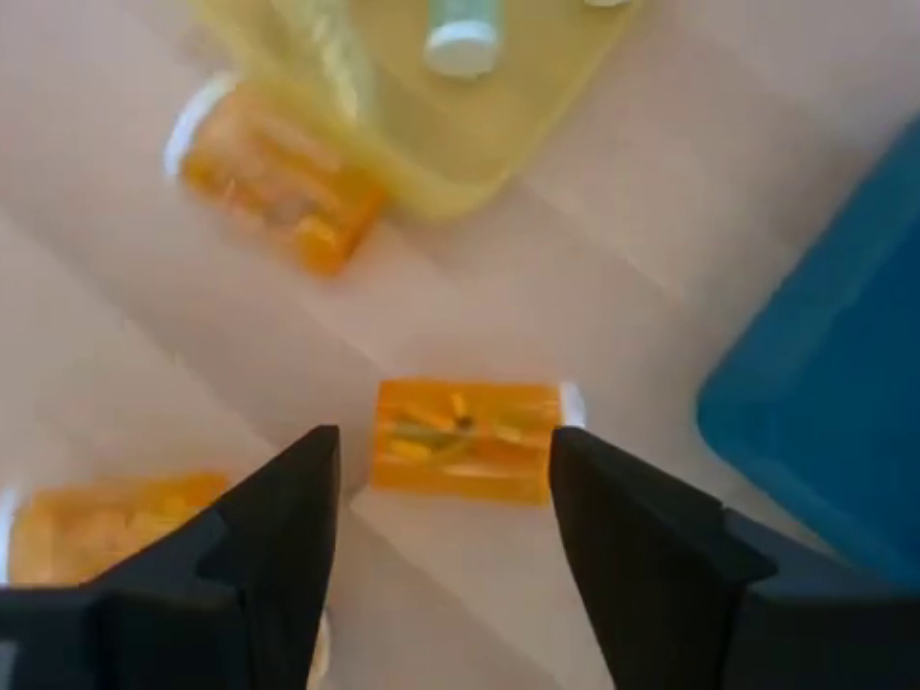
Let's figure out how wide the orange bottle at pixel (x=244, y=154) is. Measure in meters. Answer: The orange bottle at pixel (x=244, y=154): about 0.037 meters.
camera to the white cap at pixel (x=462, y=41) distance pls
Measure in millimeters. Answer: Around 223 millimeters.
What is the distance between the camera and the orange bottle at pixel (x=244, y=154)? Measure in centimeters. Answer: 20.0 centimeters, roughly.
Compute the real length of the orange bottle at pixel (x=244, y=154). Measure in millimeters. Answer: About 71 millimeters, I think.
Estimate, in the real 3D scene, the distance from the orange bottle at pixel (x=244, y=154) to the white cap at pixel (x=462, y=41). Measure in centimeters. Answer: Just about 9.1 centimeters.
